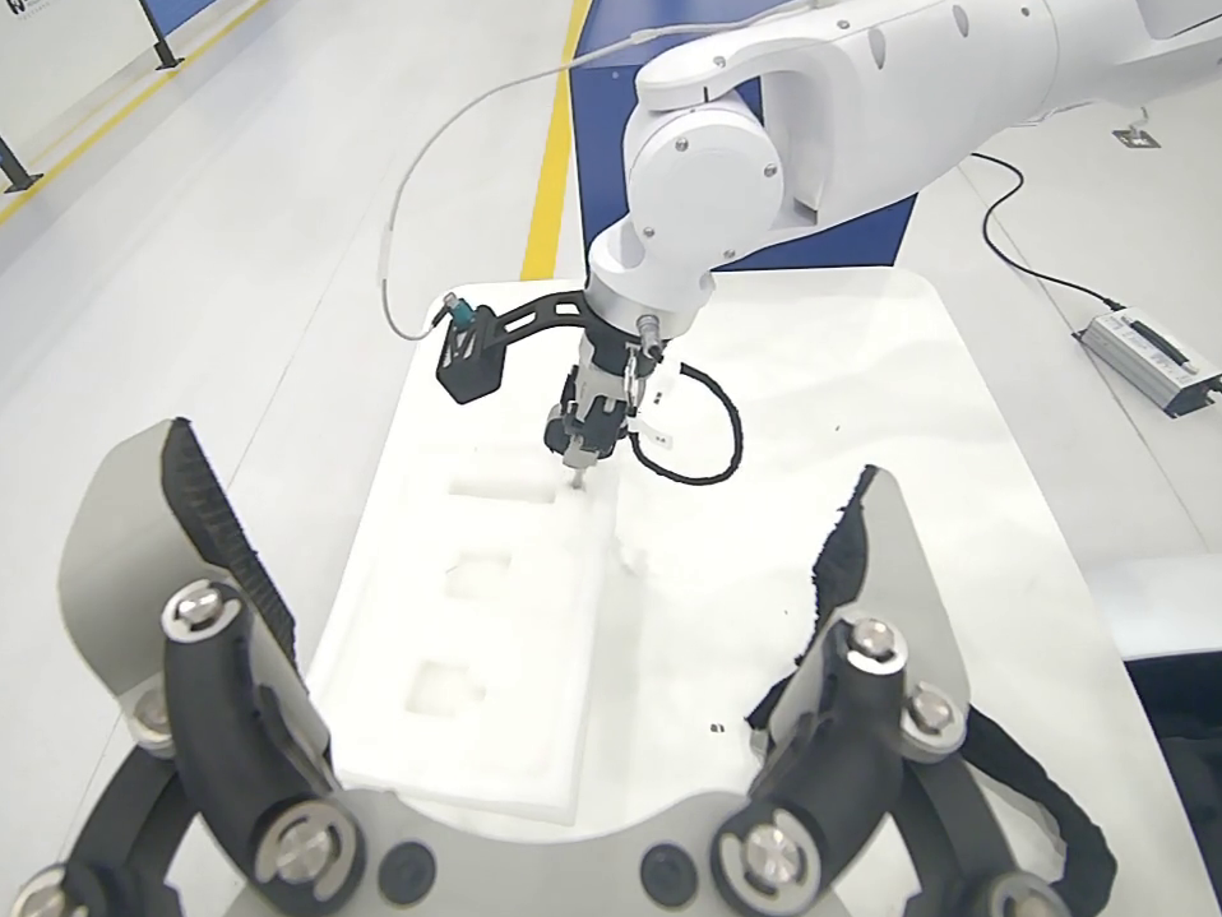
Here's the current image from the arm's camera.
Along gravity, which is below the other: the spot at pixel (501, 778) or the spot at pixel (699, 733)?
The spot at pixel (699, 733).

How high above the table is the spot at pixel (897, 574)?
367 mm.

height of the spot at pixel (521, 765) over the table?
38 mm.

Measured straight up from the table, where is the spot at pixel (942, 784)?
372 mm.

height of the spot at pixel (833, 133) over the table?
325 mm.

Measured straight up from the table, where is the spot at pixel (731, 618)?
0 mm.

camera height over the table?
459 mm.

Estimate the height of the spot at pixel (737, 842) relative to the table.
387 mm.

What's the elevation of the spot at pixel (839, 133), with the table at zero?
325 mm.

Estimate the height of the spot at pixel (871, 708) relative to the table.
376 mm.

